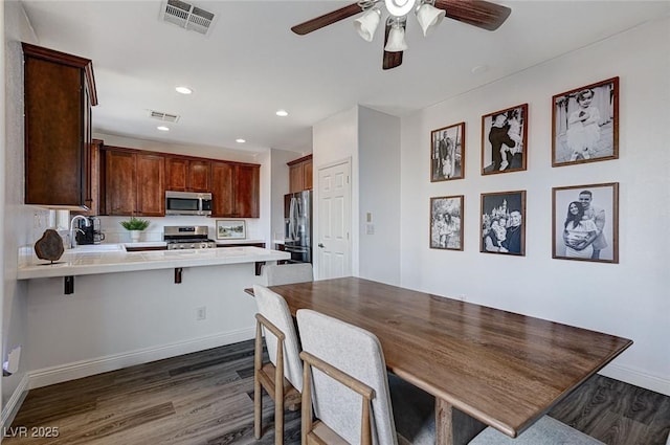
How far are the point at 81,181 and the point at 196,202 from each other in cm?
337

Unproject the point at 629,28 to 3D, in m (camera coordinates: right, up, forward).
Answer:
(2.15, 1.41, 2.27)

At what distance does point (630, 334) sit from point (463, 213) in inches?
63.9

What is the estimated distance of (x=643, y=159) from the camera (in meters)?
2.22

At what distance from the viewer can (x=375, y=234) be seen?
12.5 ft

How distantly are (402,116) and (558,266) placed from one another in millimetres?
2452

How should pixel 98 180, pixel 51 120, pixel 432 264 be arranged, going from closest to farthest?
pixel 51 120 < pixel 432 264 < pixel 98 180

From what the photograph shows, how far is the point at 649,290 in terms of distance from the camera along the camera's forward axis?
219 centimetres

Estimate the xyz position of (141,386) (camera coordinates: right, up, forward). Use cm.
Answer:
(-140, -119, 224)

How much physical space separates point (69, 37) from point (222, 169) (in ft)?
11.6

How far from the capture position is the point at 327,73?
2904mm

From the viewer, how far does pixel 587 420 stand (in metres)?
1.90

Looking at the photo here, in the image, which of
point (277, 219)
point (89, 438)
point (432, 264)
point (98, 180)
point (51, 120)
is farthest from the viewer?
point (277, 219)

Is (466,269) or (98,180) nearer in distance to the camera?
(466,269)

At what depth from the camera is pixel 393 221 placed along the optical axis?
3969 mm

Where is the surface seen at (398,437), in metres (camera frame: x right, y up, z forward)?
(0.22, -0.76, 1.10)

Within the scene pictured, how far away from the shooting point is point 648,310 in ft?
7.20

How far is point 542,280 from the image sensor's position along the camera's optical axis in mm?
2727

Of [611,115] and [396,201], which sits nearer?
[611,115]

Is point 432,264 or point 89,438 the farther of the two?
point 432,264

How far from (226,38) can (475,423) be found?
2.77 meters

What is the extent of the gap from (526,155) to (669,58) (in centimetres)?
103

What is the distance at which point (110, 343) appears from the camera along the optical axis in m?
2.49
